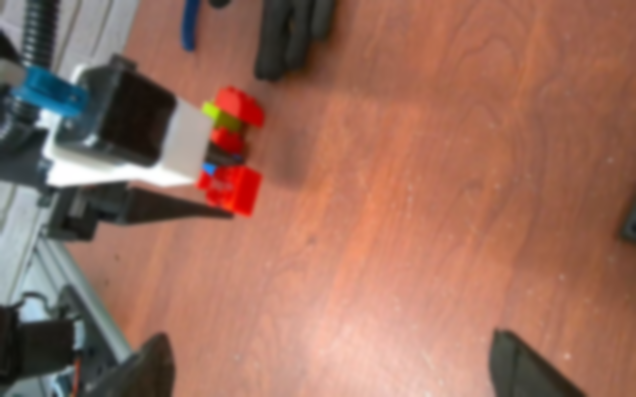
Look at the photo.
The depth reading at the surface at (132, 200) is twenty-one centimetres.
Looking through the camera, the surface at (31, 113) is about fifteen centimetres away.
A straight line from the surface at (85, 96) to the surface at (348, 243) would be eighteen centimetres long.
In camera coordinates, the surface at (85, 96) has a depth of thirteen centimetres.
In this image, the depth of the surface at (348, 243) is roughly twenty-five centimetres.
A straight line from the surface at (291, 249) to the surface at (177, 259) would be seventeen centimetres long.
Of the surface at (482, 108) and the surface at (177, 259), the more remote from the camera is the surface at (177, 259).
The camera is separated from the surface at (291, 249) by twenty-eight centimetres.
